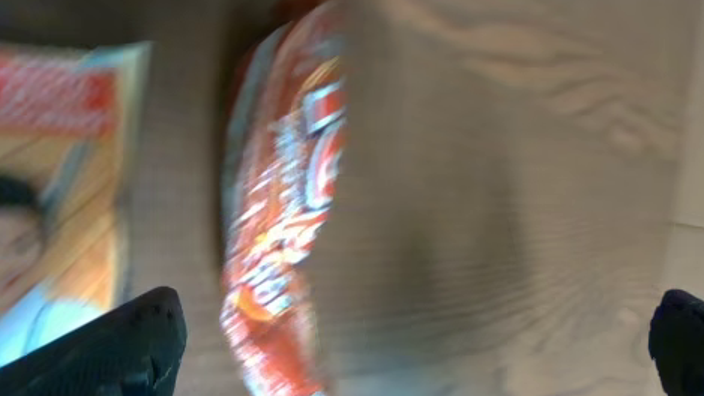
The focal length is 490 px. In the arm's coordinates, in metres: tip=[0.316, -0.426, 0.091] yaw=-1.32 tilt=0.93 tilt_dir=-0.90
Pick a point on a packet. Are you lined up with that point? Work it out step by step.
Packet: at (284, 189)
Where the gripper would land if lowered straight down: (181, 226)
Offset right in the picture ≈ 0.019 m
Offset up in the picture ≈ 0.013 m
Picture right, in the arm's axes = (cos(yaw), sin(yaw)) = (cos(-1.32), sin(-1.32)) = (0.248, -0.969)
Picture up, in the arm's axes = (-sin(yaw), cos(yaw)) = (0.969, 0.248)
Move = offset right * picture right + offset up * picture up = 0.019 * (0.248, -0.969) + 0.013 * (0.969, 0.248) = (0.017, -0.015) m
Target = tip + move = (0.316, -0.426) + (0.017, -0.015) = (0.333, -0.441) m
Distance to move = sqrt(0.017^2 + (-0.015)^2) = 0.023 m
Lined up (within 0.02 m)? 0.023 >= 0.02, so no
